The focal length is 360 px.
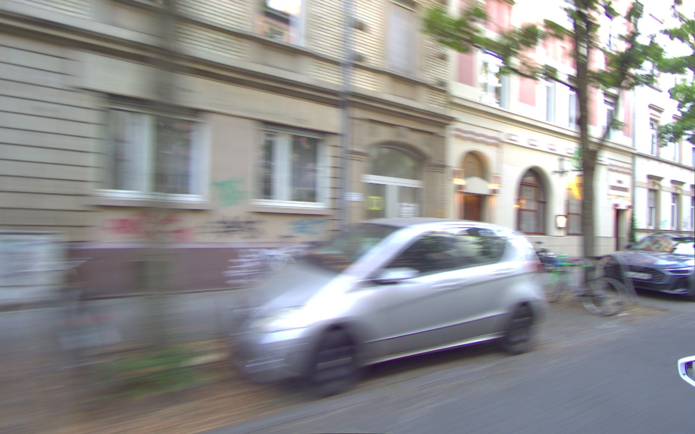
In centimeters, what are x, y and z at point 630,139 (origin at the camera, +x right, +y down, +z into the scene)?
(1274, -351, 1619)

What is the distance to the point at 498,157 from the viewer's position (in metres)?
11.5

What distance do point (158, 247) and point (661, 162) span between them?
23.1 meters

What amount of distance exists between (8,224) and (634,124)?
2180 centimetres

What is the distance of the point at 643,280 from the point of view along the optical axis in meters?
8.17

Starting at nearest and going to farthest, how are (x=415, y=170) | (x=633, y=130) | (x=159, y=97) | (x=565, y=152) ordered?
(x=159, y=97) → (x=415, y=170) → (x=565, y=152) → (x=633, y=130)

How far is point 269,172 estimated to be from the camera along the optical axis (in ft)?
26.9

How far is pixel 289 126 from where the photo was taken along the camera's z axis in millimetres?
8121

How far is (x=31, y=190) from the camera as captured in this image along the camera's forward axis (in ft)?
18.6

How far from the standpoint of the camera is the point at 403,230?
374cm

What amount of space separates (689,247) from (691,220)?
632 inches

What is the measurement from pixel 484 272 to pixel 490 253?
419mm

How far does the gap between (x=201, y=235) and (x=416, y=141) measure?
5893 mm

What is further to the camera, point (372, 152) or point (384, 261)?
point (372, 152)

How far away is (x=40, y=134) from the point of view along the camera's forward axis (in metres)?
5.72

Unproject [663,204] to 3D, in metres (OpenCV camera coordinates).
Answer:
(16.03, -0.73, 18.21)

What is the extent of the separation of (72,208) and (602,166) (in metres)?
17.8

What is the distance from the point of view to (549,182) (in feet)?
42.9

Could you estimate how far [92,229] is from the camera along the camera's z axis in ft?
19.9

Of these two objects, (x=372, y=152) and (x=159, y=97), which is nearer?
(x=159, y=97)

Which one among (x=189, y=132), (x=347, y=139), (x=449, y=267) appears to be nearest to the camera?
(x=449, y=267)

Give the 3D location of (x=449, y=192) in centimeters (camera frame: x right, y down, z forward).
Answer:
(291, -76, 1041)
